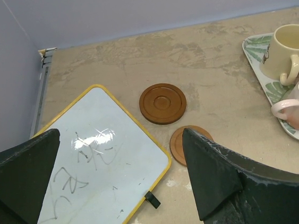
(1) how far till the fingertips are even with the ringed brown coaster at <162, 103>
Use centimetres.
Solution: Something like 23.9 cm.
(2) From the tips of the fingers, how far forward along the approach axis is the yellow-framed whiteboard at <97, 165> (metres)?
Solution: 0.070 m from the fingertips.
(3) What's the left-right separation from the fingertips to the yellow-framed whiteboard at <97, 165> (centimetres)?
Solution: 4.9 cm to the left to line up with the yellow-framed whiteboard at <97, 165>.
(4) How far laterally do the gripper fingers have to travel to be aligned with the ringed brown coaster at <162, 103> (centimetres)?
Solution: Just about 8.3 cm to the right.
